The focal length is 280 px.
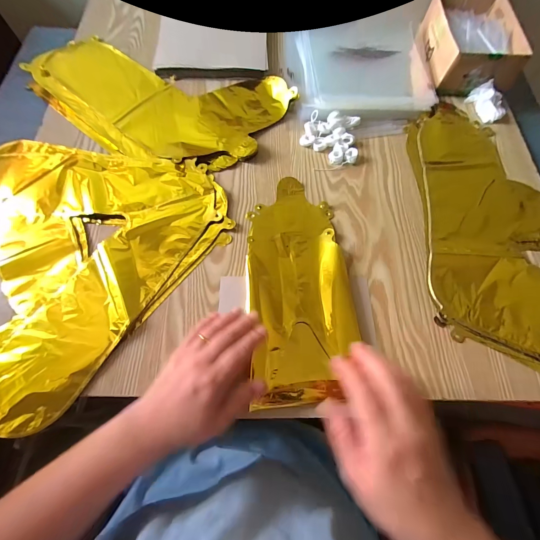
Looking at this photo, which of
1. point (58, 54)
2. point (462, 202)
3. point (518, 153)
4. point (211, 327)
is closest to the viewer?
point (211, 327)

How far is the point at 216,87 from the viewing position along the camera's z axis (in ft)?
1.647

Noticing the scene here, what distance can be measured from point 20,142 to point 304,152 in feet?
1.502

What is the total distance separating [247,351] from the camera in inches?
11.24

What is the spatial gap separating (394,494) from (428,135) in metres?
0.506

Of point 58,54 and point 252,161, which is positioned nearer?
point 252,161

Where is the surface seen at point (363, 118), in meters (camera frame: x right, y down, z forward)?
(0.163, -0.263, 0.480)

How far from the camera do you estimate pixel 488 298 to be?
0.359 meters

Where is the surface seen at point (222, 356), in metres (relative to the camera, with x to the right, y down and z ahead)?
(-0.047, 0.085, 0.274)

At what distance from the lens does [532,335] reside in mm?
345

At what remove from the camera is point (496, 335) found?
1.129 feet

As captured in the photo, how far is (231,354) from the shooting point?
27.6 cm

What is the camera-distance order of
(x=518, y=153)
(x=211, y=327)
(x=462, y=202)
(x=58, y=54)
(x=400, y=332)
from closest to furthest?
(x=211, y=327) → (x=400, y=332) → (x=462, y=202) → (x=518, y=153) → (x=58, y=54)

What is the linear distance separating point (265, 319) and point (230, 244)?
0.117m

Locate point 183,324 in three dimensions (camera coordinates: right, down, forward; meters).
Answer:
(-0.105, 0.066, 0.339)

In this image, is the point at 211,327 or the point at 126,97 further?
the point at 126,97

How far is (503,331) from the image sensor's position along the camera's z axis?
346mm

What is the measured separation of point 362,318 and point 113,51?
0.655 meters

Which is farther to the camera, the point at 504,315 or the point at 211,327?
the point at 504,315

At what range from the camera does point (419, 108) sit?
48.5 cm

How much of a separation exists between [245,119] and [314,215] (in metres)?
0.214

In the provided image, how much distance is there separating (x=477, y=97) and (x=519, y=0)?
52.58 inches

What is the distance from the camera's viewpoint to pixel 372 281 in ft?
1.208
